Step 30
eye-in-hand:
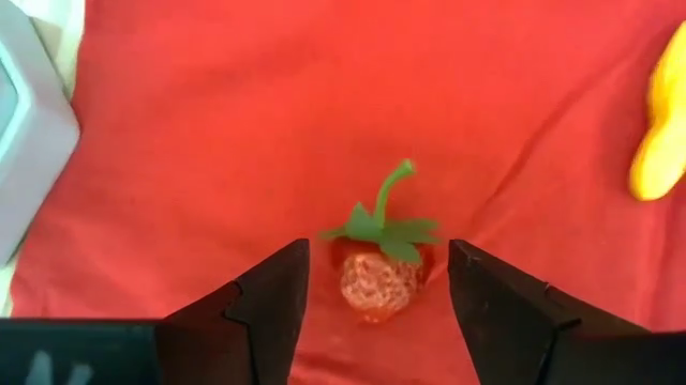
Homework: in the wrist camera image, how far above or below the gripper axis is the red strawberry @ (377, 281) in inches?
0.3 inches down.

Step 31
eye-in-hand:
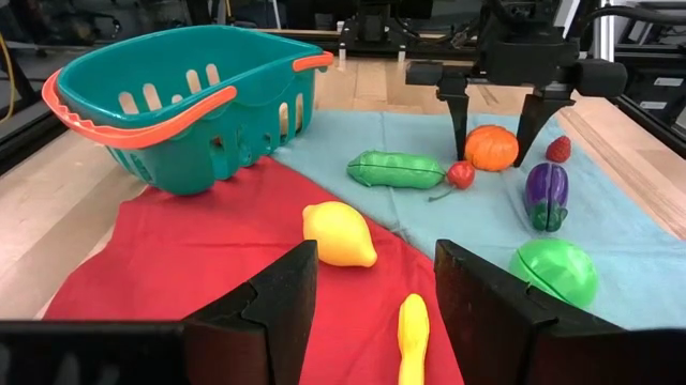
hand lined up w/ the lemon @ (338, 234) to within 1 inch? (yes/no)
No.

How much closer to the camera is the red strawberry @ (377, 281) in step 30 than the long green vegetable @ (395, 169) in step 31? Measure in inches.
8.0 inches.

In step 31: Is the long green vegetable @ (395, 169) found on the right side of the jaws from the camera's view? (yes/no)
Yes.

